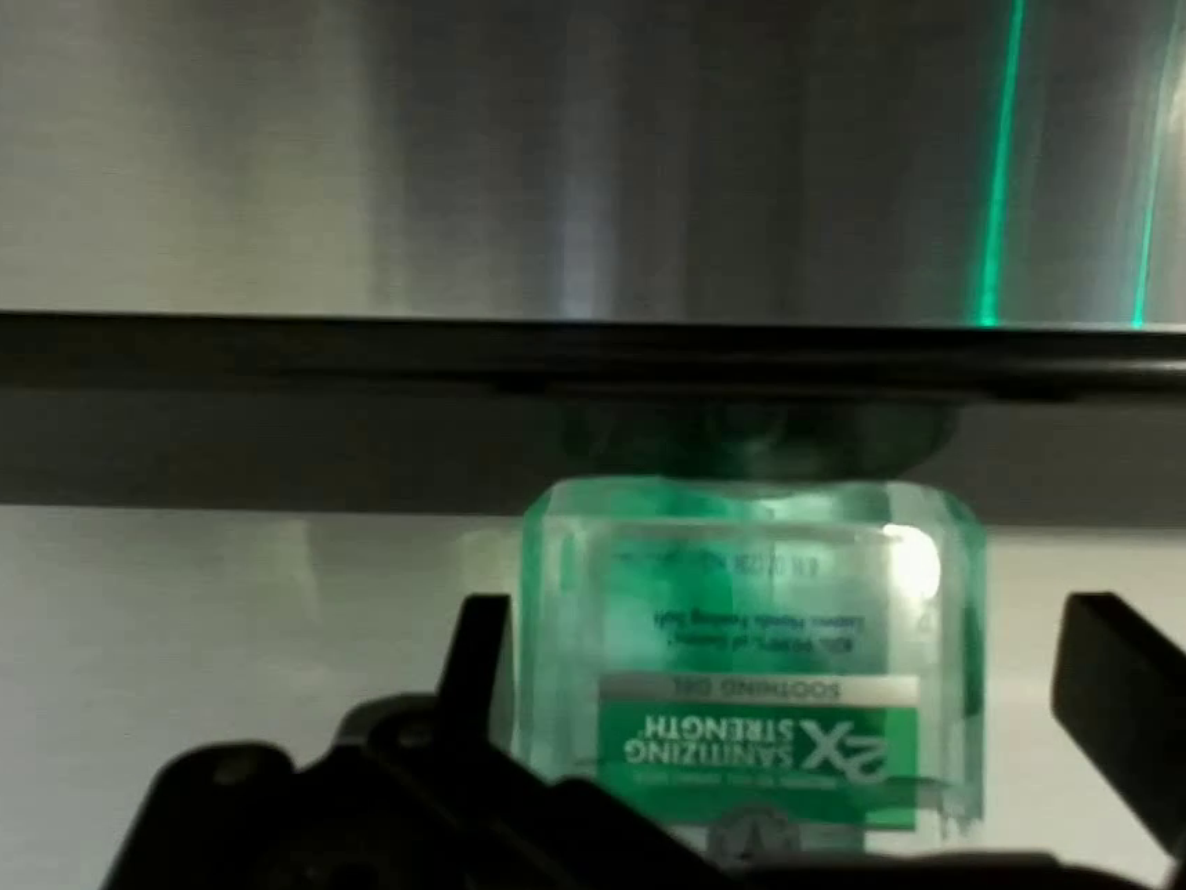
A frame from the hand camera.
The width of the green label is 1.8 centimeters.
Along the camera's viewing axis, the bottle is 14.7 centimeters out.
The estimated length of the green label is 4.5 centimeters.
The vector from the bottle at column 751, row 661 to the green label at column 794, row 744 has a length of 1.3 centimeters.
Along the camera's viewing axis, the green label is 14.4 centimeters out.
